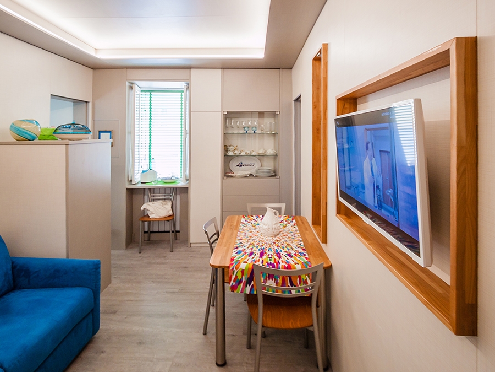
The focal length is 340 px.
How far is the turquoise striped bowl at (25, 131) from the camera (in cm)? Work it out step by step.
Endpoints: (9, 129), (40, 129)
Real span ≈ 25.6 cm
Span in pixels = 40 − 9 = 31 px
Depth = focal length × real span / span in pixels = 340 × 25.6 / 31 = 280.8 cm
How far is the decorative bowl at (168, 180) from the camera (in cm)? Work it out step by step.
Endpoints: (160, 179), (179, 178)
Real span ≈ 28.9 cm
Span in pixels = √((179 − 160)² + (179 − 178)²) = 19 px
Depth = focal length × real span / span in pixels = 340 × 28.9 / 19 = 517.2 cm
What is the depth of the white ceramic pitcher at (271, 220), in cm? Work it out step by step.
Endpoints: (268, 207), (268, 236)
Real span ≈ 24.0 cm
Span in pixels = 236 − 207 = 29 px
Depth = focal length × real span / span in pixels = 340 × 24.0 / 29 = 281.4 cm
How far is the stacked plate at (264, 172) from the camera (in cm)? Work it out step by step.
Endpoints: (254, 172), (275, 173)
Real span ≈ 29.3 cm
Span in pixels = √((275 − 254)² + (173 − 172)²) = 21 px
Depth = focal length × real span / span in pixels = 340 × 29.3 / 21 = 474.4 cm
